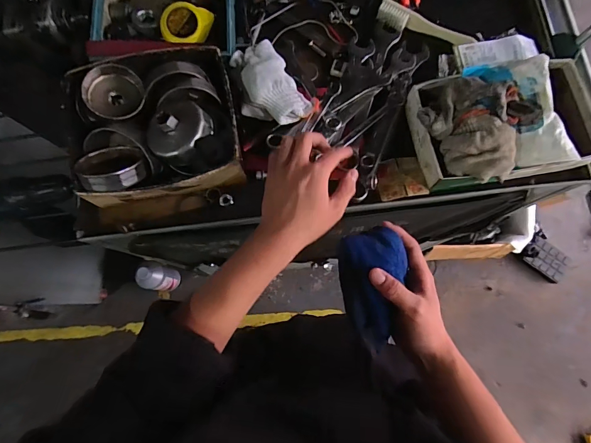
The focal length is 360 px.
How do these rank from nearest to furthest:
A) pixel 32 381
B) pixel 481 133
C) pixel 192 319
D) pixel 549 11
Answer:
pixel 192 319 → pixel 481 133 → pixel 549 11 → pixel 32 381

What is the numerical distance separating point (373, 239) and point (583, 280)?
4.923ft

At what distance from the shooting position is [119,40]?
51.0 cm

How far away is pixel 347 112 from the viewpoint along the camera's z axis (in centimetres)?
50.9

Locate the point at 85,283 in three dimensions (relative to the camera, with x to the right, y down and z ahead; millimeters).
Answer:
(-678, 200, 1151)

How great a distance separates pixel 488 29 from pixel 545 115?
0.655 ft

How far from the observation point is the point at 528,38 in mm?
527

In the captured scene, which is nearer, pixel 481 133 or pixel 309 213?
pixel 309 213

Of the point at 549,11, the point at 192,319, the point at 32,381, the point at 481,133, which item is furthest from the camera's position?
the point at 32,381

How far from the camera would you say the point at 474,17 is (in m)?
0.562

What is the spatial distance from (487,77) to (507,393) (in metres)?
1.311

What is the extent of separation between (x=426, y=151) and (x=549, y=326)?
1.339m

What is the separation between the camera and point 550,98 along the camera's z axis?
0.443 metres

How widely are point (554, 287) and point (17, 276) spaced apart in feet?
5.877

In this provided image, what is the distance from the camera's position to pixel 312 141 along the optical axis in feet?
1.358

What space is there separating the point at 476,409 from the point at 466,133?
307 millimetres

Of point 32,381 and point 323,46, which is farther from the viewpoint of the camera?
point 32,381

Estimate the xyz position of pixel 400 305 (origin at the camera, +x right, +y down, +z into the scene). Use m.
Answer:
(0.109, 0.087, 0.368)

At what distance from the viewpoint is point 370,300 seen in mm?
382

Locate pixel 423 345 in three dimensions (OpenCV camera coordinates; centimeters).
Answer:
(13.5, 13.1, 37.5)

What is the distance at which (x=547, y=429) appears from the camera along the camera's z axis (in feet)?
4.226

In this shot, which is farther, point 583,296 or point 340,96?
point 583,296

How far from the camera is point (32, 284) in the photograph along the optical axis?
3.001 ft
